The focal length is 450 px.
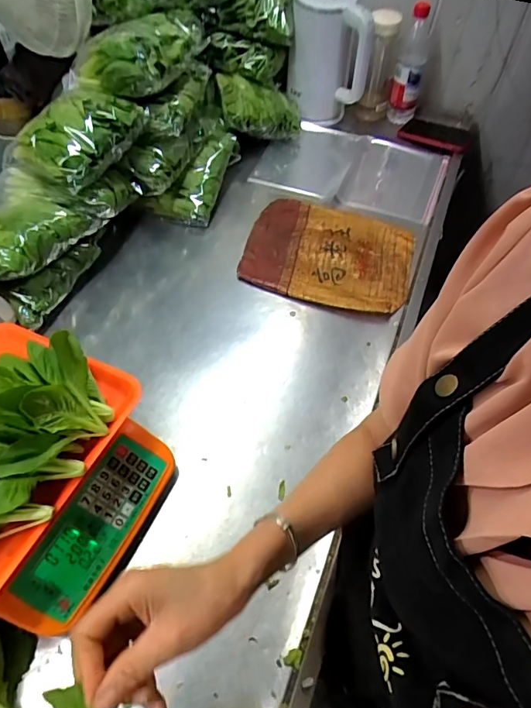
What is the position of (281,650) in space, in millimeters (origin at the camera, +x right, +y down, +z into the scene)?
(18, 323, 481)

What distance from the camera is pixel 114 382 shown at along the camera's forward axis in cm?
54.9

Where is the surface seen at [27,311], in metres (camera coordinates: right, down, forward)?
(-0.361, -0.064, 0.689)

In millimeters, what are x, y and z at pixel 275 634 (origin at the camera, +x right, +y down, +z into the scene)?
(11, 312, 491)

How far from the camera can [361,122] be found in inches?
39.84

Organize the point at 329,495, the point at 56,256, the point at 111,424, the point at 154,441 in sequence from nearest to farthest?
the point at 329,495
the point at 111,424
the point at 154,441
the point at 56,256

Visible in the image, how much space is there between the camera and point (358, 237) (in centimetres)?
82.6

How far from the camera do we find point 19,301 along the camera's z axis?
68.7cm

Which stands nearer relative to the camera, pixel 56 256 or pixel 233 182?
pixel 56 256

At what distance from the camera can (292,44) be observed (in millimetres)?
904

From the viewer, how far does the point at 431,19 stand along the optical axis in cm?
90.2

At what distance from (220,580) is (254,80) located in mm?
913

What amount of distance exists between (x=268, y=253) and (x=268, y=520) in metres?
0.540

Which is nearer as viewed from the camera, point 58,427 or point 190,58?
point 58,427

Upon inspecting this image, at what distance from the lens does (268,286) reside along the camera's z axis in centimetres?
76.6

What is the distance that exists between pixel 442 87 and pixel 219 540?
3.419 ft

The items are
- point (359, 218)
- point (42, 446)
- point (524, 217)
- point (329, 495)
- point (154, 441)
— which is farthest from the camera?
point (359, 218)

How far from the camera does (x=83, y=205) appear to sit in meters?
0.713

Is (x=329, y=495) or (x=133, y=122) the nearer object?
(x=329, y=495)

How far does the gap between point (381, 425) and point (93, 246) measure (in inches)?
23.34

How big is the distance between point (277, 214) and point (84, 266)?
0.362 meters

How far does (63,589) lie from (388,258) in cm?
68.8

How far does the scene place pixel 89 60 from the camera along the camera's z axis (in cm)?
70.5
